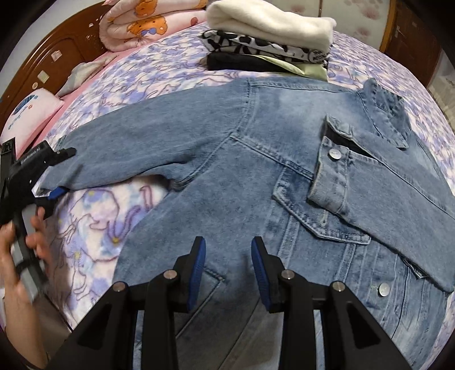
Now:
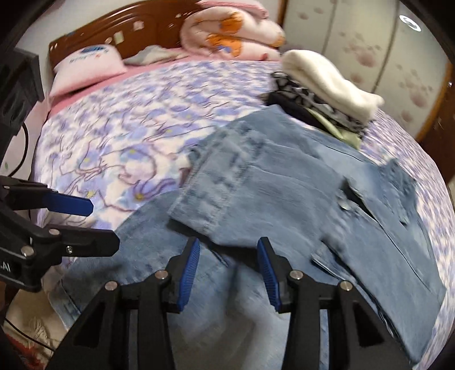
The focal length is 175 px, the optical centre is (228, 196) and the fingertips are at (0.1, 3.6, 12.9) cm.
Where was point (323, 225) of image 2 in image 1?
[319, 189]
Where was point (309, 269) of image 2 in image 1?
[314, 248]
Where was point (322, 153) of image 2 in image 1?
[289, 100]
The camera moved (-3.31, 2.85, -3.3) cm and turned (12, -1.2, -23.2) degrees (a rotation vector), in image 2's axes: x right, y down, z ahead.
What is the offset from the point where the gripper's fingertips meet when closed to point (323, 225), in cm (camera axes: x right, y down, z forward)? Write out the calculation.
Match in image 1: (319, 189)
Lens distortion: noticeable, but triangulation still works here
Without the rotation = (319, 189) rotated by (-12, 1.2, 23.2) degrees = (315, 264)
Parallax in y = 264 - 225 = 39 px
Pixels from centre = 264 - 196 = 68 px
Depth = (focal length * move down - pixels from centre * move ahead) / parallax = (175 * 2.85 - 68 * (-3.3)) / 39 = (498.75 - (-224.4)) / 39 = 723.15 / 39 = 18.5 cm
Right of the camera ~ 11.4 cm
Down from the camera ~ 3.5 cm
Offset = (right, down, depth) - fingertips = (11.4, 3.5, 18.5) - (0.1, 3.6, 12.9) = (11.3, -0.1, 5.6) cm
If I closed now, would that point be between the fingertips? no
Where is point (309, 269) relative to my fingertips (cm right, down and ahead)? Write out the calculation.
Match in image 1: (314, 248)
Lens distortion: noticeable, but triangulation still works here
Without the rotation = (314, 248) rotated by (-12, 1.2, 23.2) degrees = (290, 327)
Parallax in y = 327 - 269 = 58 px
Pixels from centre = 327 - 196 = 131 px
Depth = (focal length * move down - pixels from centre * move ahead) / parallax = (175 * 2.85 - 131 * (-3.3)) / 58 = (498.75 - (-432.3)) / 58 = 931.05 / 58 = 16.1 cm
Right of the camera ~ 8.7 cm
Down from the camera ~ 7.9 cm
Offset = (right, down, depth) - fingertips = (8.7, 7.9, 16.1) - (0.1, 3.6, 12.9) = (8.6, 4.3, 3.2) cm
If I closed now, would that point be between the fingertips? no
